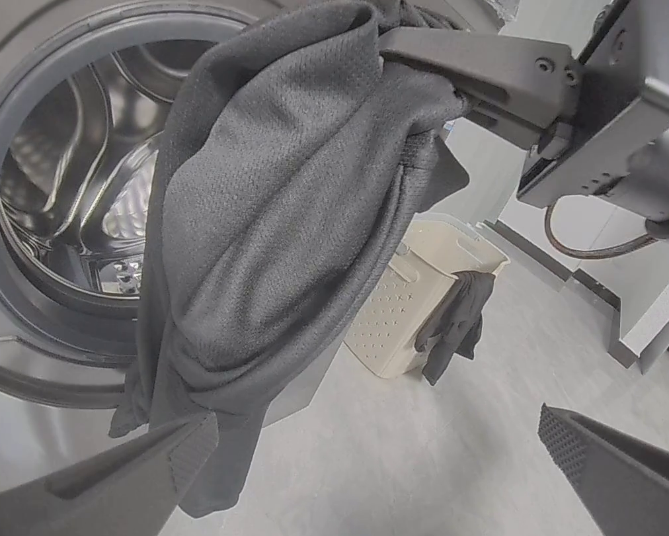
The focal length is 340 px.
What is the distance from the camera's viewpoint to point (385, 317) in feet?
2.623

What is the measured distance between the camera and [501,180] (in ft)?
6.967

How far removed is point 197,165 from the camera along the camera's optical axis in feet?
0.384

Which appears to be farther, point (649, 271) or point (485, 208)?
point (485, 208)

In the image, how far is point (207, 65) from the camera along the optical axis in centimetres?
10.0

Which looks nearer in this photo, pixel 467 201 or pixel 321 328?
pixel 321 328

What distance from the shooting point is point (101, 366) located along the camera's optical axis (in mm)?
299

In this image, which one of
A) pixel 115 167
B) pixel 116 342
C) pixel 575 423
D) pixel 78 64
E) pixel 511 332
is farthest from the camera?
pixel 511 332

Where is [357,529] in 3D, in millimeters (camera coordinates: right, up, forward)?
(32, -472, 537)

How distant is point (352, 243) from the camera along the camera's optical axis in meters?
0.119

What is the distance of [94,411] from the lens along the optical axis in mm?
321

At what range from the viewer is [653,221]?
0.344ft

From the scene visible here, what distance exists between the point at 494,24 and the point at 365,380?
31.23 inches

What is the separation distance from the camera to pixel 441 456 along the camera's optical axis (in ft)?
2.370

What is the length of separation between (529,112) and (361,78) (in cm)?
6.1

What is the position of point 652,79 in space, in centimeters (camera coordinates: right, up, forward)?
(7.5, 4.4, 5.3)

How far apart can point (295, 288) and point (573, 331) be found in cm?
195.3

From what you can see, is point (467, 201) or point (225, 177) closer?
point (225, 177)

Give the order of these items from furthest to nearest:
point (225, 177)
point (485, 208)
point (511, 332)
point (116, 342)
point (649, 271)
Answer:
point (485, 208) > point (649, 271) > point (511, 332) > point (116, 342) > point (225, 177)

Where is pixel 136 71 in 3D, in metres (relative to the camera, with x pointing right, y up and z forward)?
(-0.275, 0.259, 0.389)

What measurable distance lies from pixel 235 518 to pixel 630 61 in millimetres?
681

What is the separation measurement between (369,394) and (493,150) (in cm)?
161.6

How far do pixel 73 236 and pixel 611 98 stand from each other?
25.94 inches
